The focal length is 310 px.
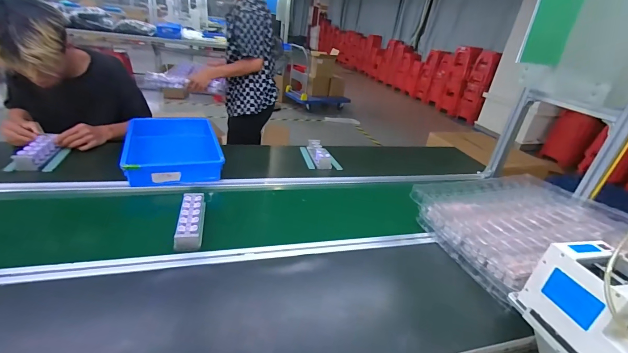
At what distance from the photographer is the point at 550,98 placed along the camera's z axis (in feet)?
3.66

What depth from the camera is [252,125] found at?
1723 millimetres

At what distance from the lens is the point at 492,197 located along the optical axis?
0.99m

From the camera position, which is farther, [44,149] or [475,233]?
[44,149]

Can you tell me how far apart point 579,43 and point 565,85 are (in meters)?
0.13

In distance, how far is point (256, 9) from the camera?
1.56 m

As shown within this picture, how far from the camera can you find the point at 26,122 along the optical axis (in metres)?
1.18

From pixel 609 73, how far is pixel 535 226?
53.2 cm

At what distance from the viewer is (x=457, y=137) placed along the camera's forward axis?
2389mm

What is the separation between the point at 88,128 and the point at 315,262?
100.1 cm

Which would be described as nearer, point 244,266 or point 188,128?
point 244,266

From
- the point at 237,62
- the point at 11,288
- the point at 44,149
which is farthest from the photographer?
the point at 237,62

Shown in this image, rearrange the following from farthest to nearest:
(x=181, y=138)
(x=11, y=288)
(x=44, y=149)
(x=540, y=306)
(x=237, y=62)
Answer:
(x=237, y=62) > (x=181, y=138) > (x=44, y=149) > (x=11, y=288) > (x=540, y=306)

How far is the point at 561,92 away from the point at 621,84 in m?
0.16

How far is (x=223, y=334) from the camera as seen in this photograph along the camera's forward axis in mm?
595

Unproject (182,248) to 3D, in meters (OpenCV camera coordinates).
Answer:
(-0.312, 0.171, 0.734)

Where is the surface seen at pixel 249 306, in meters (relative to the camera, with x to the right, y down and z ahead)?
(-0.134, 0.271, 0.646)

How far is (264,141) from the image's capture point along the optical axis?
2.37 meters

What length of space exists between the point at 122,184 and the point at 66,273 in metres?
0.71

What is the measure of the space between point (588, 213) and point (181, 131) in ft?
4.69

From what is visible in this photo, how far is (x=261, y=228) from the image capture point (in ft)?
3.19

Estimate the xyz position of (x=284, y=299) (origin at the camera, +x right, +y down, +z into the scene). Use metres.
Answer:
(-0.065, 0.269, 0.676)

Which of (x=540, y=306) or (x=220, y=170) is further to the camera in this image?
(x=220, y=170)
